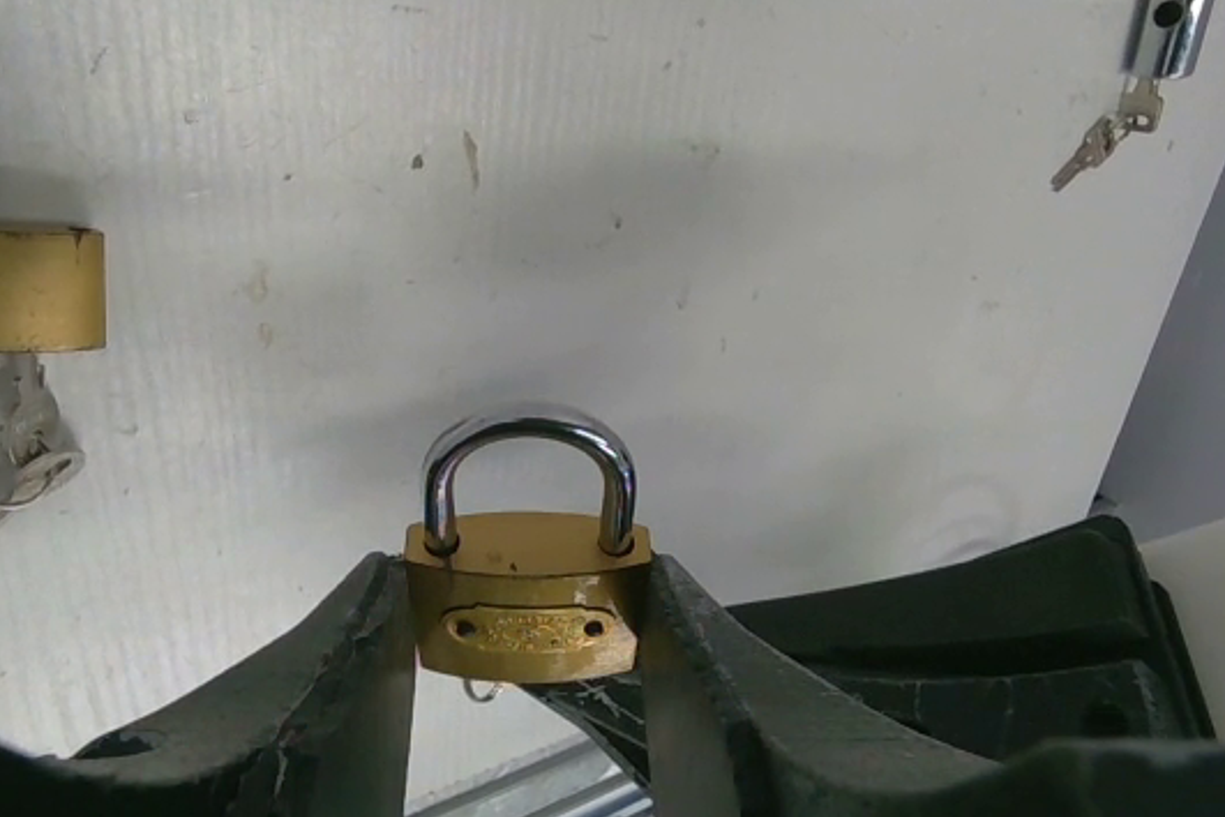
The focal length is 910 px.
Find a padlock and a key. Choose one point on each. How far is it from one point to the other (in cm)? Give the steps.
Padlock: at (522, 596), depth ~ 13.2 cm
Key: at (47, 474), depth ~ 21.0 cm
Offset in the image plane ~ 11.3 cm
Depth offset = 21.0 - 13.2 = 7.8 cm
Total distance = sqrt(offset in the image plane**2 + depth offset**2) = sqrt(11.3**2 + 7.8**2) = 13.7 cm
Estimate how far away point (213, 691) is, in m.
0.086
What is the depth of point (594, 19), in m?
0.249
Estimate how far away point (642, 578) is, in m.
0.134
